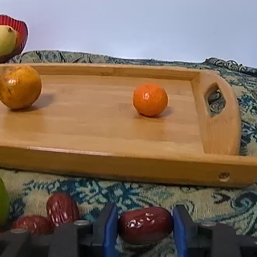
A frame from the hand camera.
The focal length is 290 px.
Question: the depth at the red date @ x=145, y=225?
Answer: Estimated at 12.8 centimeters.

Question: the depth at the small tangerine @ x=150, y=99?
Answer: Estimated at 29.4 centimeters.

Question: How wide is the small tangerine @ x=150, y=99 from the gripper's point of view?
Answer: It measures about 3.7 centimeters.

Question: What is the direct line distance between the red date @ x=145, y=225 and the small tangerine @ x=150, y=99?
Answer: About 18.4 centimeters.

